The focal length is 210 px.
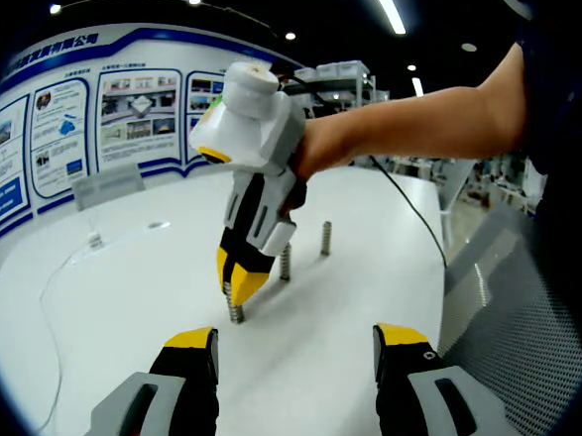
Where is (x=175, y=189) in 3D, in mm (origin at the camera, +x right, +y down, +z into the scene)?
(-506, -131, 824)

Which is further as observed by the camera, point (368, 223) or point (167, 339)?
point (368, 223)

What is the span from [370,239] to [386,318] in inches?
8.78

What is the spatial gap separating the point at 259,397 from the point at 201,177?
1.125m

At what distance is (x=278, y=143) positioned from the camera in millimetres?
138

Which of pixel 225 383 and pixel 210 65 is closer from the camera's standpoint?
pixel 225 383

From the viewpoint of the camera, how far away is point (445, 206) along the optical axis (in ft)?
3.231

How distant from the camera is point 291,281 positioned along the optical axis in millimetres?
283

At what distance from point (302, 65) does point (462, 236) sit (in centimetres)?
362.2

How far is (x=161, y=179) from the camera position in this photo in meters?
1.890

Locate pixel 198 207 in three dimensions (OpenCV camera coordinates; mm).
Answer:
(-275, -34, 586)

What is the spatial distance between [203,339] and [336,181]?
0.988 m

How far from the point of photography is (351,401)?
120 mm

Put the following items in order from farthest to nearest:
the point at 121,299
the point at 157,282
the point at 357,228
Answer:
the point at 357,228 → the point at 157,282 → the point at 121,299

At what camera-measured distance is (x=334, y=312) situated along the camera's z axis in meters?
0.227

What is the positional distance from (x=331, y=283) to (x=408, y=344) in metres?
0.207

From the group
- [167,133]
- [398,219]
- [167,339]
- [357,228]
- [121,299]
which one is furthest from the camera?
[167,133]

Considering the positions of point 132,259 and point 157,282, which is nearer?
point 157,282

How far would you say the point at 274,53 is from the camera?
246.5cm

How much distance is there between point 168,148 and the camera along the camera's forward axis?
1853 mm

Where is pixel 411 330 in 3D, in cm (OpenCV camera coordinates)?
(6.4, 5.8, 8.5)

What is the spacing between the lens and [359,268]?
1.036ft

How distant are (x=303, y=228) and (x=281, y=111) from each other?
34.3 cm
